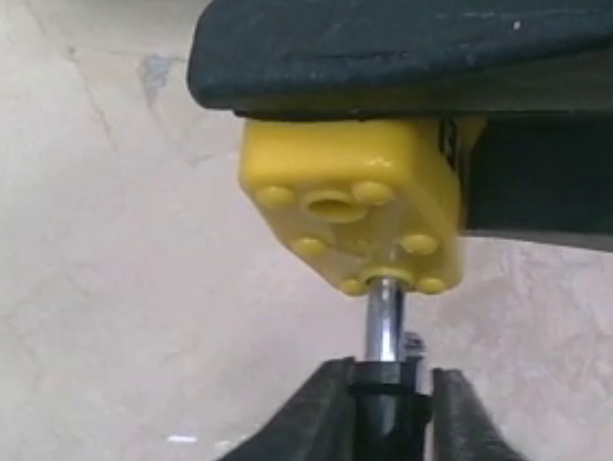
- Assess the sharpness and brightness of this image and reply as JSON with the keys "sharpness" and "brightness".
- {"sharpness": "somewhat soft", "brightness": "adequately lit"}
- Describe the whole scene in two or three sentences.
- A yellow block-like part with rounded bumps and a round recess sits below a dark, scuffed piece at the top of the view. A shiny metal rod meets the lower end of the yellow part, with dark gripper parts at the bottom edge. The background is a pale, mottled surface with faint marks.
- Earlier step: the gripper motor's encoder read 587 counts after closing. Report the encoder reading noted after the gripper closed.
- 587 counts
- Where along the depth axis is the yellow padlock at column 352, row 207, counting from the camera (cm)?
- 11.2 centimetres.
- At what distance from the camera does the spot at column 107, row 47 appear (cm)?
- 38.6 centimetres.
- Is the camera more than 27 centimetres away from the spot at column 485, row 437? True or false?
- False.
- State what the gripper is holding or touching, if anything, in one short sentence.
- The gripper appears to be holding a dark piece with a shiny metal rod.
